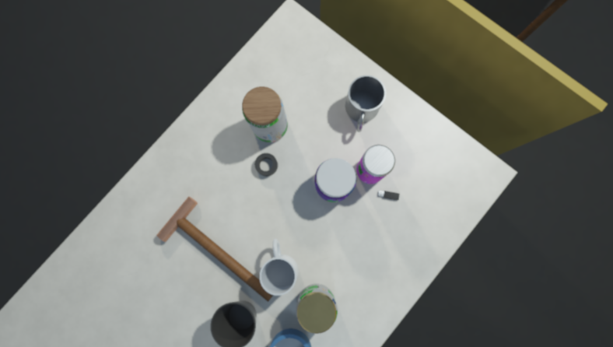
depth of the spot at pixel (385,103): 88.7 centimetres
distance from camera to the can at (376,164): 74.1 centimetres
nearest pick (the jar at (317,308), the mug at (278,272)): the jar
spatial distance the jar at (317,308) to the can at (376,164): 30.2 centimetres
